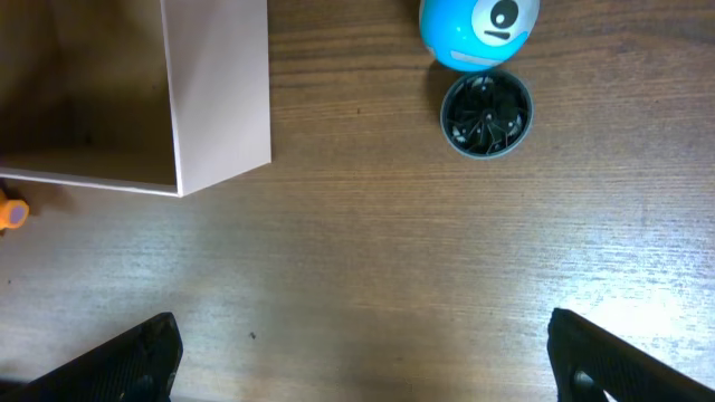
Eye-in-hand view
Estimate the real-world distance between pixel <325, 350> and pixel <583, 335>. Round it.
27 cm
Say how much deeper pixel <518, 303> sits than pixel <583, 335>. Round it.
19 cm
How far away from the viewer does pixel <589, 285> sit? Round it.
25 cm
